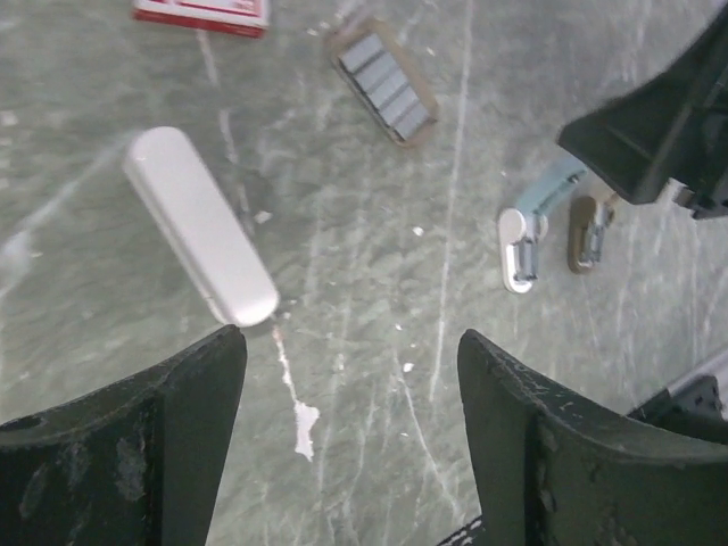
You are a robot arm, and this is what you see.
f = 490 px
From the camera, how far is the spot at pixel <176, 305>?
26.6 centimeters
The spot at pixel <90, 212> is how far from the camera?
24.5 centimeters
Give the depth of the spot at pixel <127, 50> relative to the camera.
25.5 centimeters
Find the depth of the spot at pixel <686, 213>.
53.0 centimeters
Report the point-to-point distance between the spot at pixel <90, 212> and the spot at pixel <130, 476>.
20.6 centimeters
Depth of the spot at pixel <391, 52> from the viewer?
32.8 centimeters
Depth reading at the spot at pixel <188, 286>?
26.9 centimeters
